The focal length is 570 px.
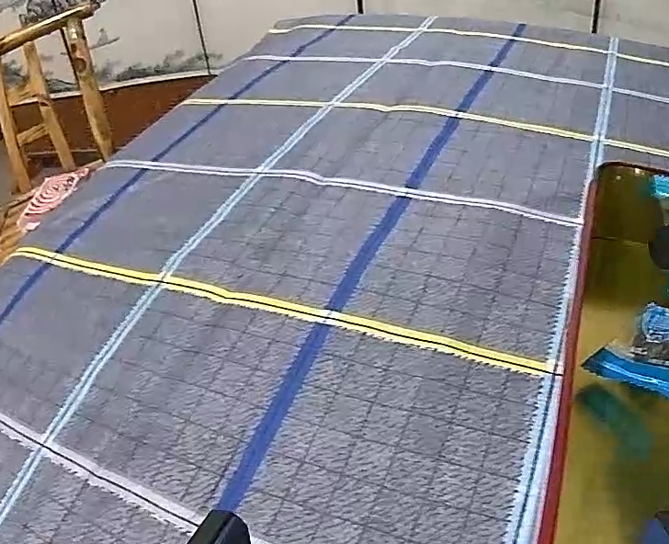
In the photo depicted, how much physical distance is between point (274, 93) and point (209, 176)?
14.0 centimetres

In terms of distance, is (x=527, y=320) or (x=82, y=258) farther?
(x=82, y=258)

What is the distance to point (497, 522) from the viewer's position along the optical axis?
0.570 ft

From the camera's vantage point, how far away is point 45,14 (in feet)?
4.934

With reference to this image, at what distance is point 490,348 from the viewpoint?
0.765 ft

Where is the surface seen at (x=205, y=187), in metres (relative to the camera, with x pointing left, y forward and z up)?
(0.088, 0.374, 0.058)

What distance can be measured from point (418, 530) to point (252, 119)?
35.7 cm

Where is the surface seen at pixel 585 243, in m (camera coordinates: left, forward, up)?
(-0.094, 0.199, 0.013)

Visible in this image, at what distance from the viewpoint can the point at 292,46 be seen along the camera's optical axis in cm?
59.4

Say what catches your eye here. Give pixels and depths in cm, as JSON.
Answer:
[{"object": "plaid tablecloth", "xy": [311, 293], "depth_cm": 27.5}]

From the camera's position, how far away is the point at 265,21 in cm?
130.1

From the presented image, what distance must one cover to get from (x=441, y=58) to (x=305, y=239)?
0.963ft

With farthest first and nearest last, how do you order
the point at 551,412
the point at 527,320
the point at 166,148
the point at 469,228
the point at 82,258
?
the point at 166,148 → the point at 82,258 → the point at 469,228 → the point at 527,320 → the point at 551,412

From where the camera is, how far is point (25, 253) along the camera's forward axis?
35.9cm

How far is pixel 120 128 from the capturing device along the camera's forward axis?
5.663 feet

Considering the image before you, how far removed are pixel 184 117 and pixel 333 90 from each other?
0.131 meters

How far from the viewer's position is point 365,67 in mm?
507

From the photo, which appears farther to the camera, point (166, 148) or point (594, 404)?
point (166, 148)
